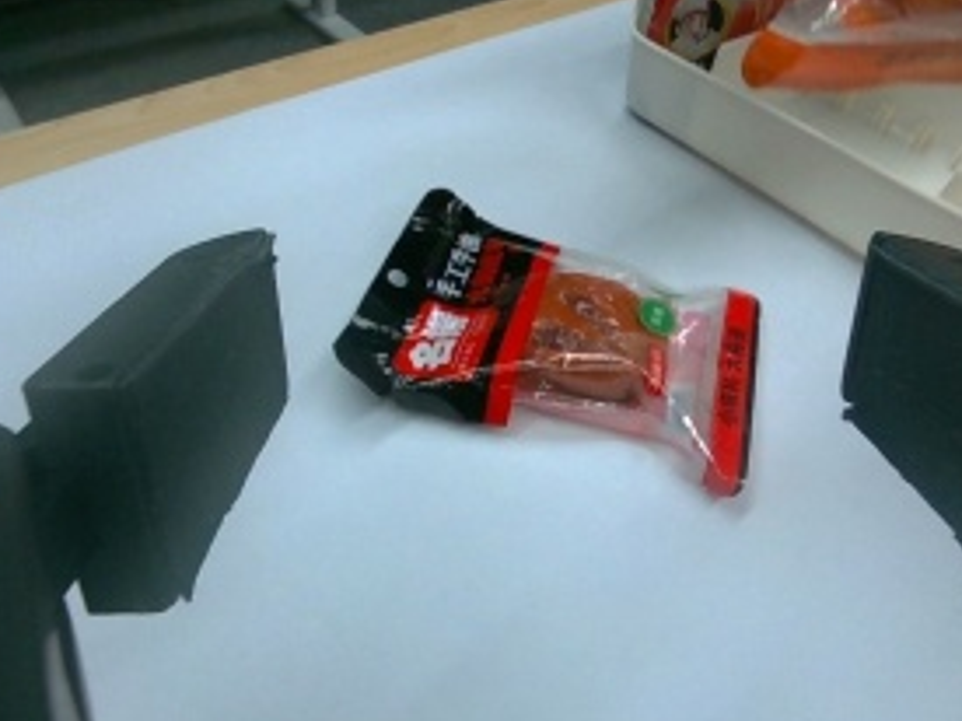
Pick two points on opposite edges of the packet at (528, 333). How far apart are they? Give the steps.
Physical span ≈ 15.3 cm
Opposite edges: (372, 280), (749, 408)
Span in the image = sqrt((749 - 372)^2 + (408 - 280)^2) = 398 px
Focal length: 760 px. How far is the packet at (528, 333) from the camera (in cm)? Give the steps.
Depth = focal length * physical span / span in the image = 760 * 15.3 / 398 = 29.2 cm
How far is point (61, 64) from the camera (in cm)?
164.2
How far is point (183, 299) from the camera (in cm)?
8.0
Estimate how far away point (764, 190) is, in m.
0.395
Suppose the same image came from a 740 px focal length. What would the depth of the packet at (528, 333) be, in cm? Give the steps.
Depth = focal length * physical span / span in the image = 740 * 15.3 / 398 = 28.4 cm
